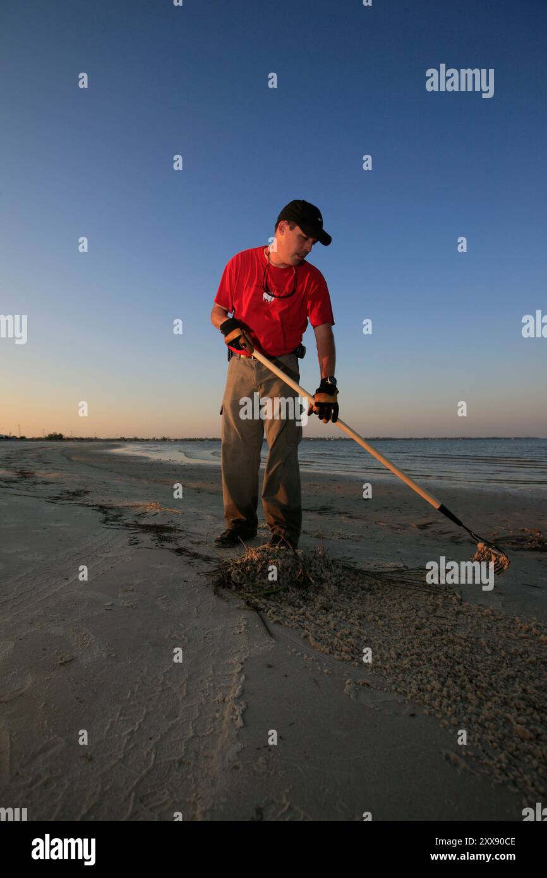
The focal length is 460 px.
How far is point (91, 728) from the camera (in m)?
1.139
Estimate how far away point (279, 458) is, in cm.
238.9
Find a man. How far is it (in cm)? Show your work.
Location: (276, 335)
Edges: (256, 535), (290, 203)
Apparent size = sqrt((290 - 256)**2 + (535 - 203)**2) = 334 px
Real size ~ 176.7 cm
Depth = focal length * real size / apparent size = 460 * 176.7 / 334 = 243.4 cm
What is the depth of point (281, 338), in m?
2.459
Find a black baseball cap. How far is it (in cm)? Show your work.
Location: (306, 220)
Edges: (285, 204), (331, 240)
Apparent size = sqrt((331 - 285)**2 + (240 - 204)**2) = 58 px
Real size ~ 28.2 cm
Depth = focal length * real size / apparent size = 460 * 28.2 / 58 = 223.7 cm
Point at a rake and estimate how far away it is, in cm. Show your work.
Location: (481, 542)
Edges: (254, 349), (508, 565)
Apparent size = sqrt((508 - 254)**2 + (565 - 349)**2) = 333 px
Real size ~ 142.5 cm
Depth = focal length * real size / apparent size = 460 * 142.5 / 333 = 196.8 cm
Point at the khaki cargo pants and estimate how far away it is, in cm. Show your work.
Location: (252, 445)
Edges: (252, 357), (273, 533)
Apparent size = sqrt((273 - 252)**2 + (533 - 357)**2) = 177 px
Real size ~ 94.0 cm
Depth = focal length * real size / apparent size = 460 * 94.0 / 177 = 244.3 cm
